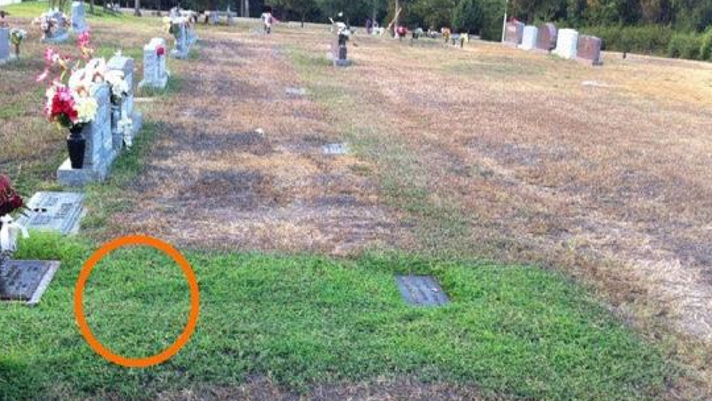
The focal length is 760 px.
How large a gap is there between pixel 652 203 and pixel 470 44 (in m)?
31.1

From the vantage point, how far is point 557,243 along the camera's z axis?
6.86m

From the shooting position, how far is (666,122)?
15.1 m

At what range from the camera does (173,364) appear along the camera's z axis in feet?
13.8

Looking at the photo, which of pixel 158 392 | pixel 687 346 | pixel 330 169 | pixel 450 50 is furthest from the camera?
pixel 450 50

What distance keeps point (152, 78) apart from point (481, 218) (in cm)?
907

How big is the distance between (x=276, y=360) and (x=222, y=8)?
49015 millimetres

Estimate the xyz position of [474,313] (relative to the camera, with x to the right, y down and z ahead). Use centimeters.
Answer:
(79, 75, 507)

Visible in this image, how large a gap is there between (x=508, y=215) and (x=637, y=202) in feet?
6.09

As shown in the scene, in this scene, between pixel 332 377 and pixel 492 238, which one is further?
pixel 492 238

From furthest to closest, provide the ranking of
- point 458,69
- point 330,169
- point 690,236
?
point 458,69
point 330,169
point 690,236

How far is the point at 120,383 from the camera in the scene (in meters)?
4.02

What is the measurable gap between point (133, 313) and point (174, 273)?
695 millimetres

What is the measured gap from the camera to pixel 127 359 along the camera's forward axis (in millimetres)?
4198

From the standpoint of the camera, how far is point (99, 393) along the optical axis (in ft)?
12.9

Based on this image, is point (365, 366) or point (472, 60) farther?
point (472, 60)

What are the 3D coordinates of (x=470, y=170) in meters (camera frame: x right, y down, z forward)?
(1.44, -0.37, 9.64)

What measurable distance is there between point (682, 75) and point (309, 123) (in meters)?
19.2

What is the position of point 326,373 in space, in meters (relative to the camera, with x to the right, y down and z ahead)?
(-0.17, 0.96, 4.23)

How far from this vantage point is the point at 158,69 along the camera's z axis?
14.8 metres

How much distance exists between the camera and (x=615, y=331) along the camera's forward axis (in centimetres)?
500

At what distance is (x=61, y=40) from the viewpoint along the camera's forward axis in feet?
75.5

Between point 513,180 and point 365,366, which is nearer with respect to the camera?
point 365,366
